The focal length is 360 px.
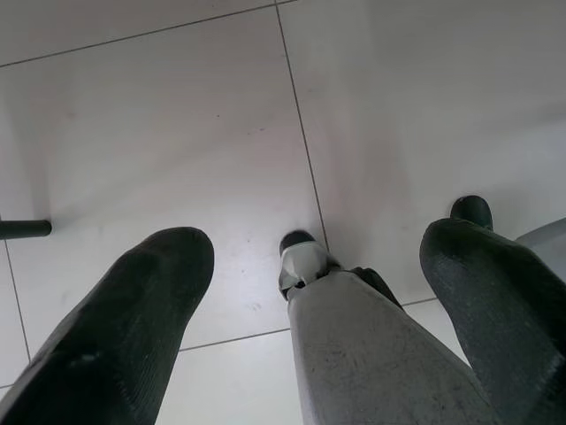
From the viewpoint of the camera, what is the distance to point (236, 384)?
0.631 metres

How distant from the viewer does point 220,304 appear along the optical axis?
615mm

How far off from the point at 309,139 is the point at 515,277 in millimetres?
542

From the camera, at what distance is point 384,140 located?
589 mm

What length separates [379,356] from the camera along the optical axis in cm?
13.7

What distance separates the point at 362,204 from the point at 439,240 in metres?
0.509

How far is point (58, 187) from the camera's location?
606 mm

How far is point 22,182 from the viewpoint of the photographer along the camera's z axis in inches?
23.90

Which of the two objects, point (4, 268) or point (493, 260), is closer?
point (493, 260)

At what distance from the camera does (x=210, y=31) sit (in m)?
0.594

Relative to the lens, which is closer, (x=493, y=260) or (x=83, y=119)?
(x=493, y=260)

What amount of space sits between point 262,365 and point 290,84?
482mm

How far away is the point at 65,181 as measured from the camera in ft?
1.986

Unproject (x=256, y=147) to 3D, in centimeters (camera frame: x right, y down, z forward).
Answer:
(-5.0, -11.0, 59.8)

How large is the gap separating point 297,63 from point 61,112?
1.327ft

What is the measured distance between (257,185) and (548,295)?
549mm

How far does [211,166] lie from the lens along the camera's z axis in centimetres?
60.2

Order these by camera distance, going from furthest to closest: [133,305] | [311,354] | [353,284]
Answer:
1. [353,284]
2. [311,354]
3. [133,305]

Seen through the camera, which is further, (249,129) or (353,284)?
(249,129)

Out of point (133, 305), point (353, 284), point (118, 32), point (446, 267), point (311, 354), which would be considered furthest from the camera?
point (118, 32)

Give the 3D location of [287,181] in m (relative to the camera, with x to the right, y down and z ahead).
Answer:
(0.003, -0.054, 0.597)

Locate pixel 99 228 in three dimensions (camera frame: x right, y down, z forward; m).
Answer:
(-0.319, 0.025, 0.613)

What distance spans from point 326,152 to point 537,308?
1.786ft
